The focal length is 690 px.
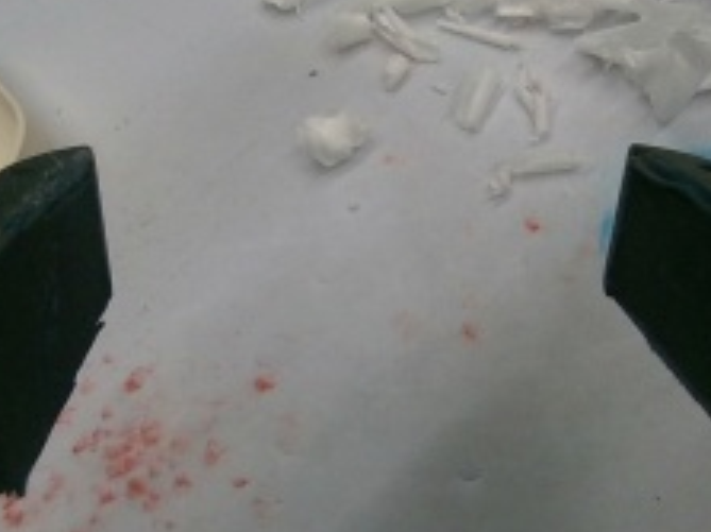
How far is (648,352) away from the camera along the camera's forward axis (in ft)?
0.442

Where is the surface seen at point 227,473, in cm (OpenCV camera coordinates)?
(-2.6, 4.2, 14.2)

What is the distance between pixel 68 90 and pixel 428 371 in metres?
0.163

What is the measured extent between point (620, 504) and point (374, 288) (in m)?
0.065

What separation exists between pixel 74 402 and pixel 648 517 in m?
0.122

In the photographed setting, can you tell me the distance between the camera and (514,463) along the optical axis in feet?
0.426

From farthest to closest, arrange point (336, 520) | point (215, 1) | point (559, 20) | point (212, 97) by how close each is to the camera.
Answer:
point (215, 1) → point (212, 97) → point (559, 20) → point (336, 520)

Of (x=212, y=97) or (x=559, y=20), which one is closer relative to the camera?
(x=559, y=20)

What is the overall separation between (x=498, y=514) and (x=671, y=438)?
0.109 feet

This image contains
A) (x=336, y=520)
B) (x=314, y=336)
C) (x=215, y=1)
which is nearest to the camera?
(x=336, y=520)

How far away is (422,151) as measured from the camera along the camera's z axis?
17.5cm

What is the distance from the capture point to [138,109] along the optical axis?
21.3 centimetres

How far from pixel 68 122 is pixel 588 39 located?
159mm

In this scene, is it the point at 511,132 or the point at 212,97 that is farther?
the point at 212,97

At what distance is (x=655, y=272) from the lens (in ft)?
0.324

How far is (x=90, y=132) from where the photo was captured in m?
0.214

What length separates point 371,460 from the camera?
13.7 centimetres

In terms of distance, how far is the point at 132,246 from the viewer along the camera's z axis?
0.183m

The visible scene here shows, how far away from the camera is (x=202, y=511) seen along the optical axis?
0.139 meters

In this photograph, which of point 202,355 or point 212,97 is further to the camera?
point 212,97

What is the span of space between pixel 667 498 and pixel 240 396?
0.084m

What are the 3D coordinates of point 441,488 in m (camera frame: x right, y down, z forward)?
(0.016, 0.041, 0.131)

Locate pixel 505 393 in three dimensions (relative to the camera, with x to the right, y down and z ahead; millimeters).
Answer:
(29, 25, 137)
